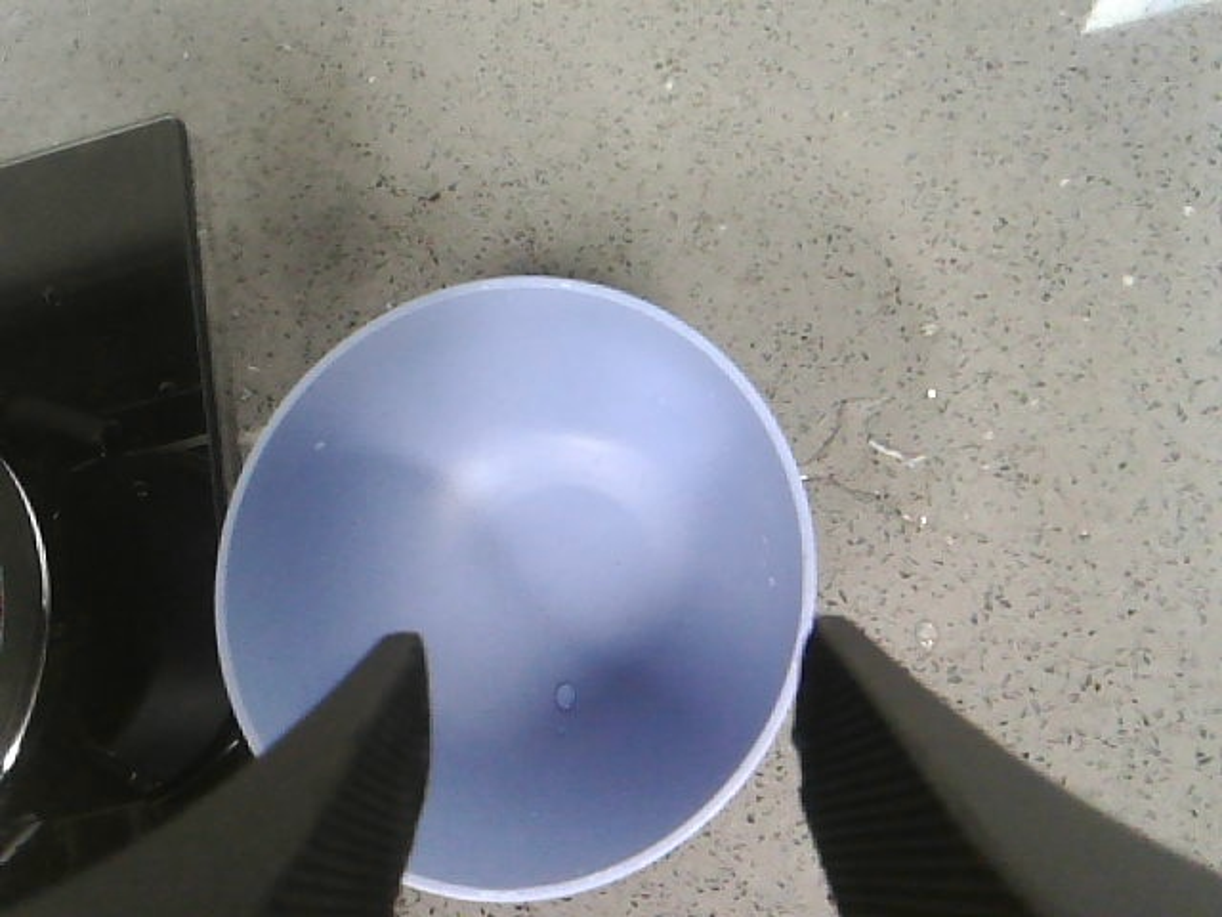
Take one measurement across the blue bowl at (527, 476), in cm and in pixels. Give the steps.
True size: about 15.8 cm
Opposite edges: (299, 386), (747, 778)
Apparent size = sqrt((747 - 299)^2 + (778 - 386)^2) = 595 px
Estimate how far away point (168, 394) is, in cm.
33.6
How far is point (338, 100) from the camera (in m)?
0.363
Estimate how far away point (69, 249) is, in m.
0.358
